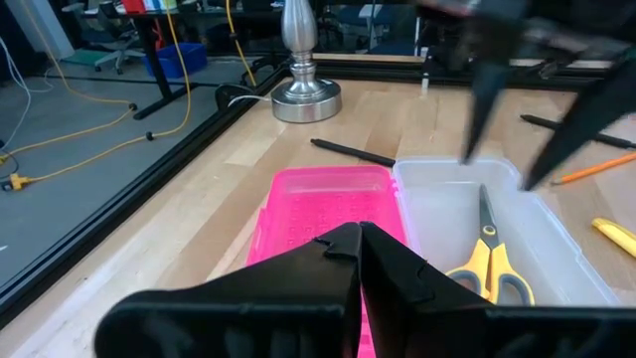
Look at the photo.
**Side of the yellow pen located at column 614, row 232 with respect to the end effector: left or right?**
Right

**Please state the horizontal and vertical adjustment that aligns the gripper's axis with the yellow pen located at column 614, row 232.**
Right: 10.7 inches and down: 3.7 inches

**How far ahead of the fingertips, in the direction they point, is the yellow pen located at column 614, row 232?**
7.0 inches

